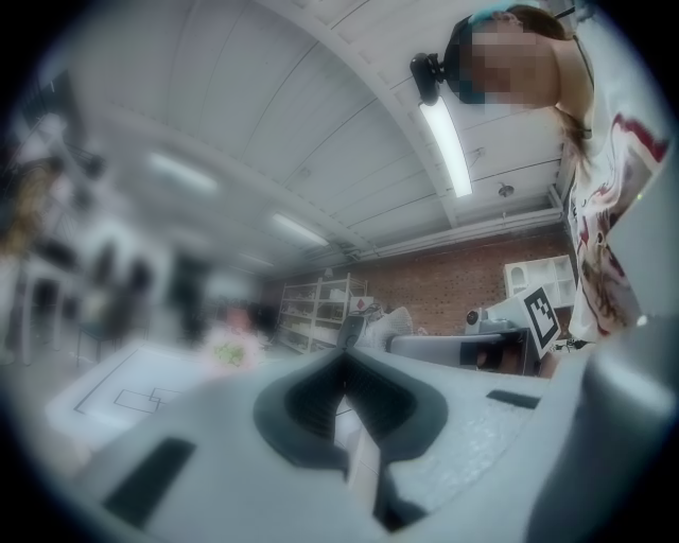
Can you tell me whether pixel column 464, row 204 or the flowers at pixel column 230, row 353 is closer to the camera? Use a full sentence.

Between pixel column 464, row 204 and the flowers at pixel column 230, row 353, the one more in the foreground is the flowers at pixel column 230, row 353.

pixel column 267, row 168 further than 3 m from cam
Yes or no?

No.

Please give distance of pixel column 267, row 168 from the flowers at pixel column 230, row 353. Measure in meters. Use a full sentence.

The distance from pixel column 267, row 168 to the flowers at pixel column 230, row 353 is 2.54 m.

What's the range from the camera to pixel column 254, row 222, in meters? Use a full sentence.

From where the picture was taken, pixel column 254, row 222 is about 3.57 m away.

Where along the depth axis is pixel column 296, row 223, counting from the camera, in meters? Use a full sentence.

The z-distance from the camera to pixel column 296, row 223 is 2.75 m.

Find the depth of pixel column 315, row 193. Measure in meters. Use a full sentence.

The camera is separated from pixel column 315, row 193 by 2.51 m.

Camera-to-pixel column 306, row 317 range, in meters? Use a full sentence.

Pixel column 306, row 317 is at a depth of 3.99 m.

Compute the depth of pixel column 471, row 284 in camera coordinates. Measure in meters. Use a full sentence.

Relative to the camera, pixel column 471, row 284 sits at a depth of 2.22 m.

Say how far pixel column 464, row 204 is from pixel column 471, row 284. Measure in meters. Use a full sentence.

Pixel column 464, row 204 and pixel column 471, row 284 sit about 1.31 m from each other.

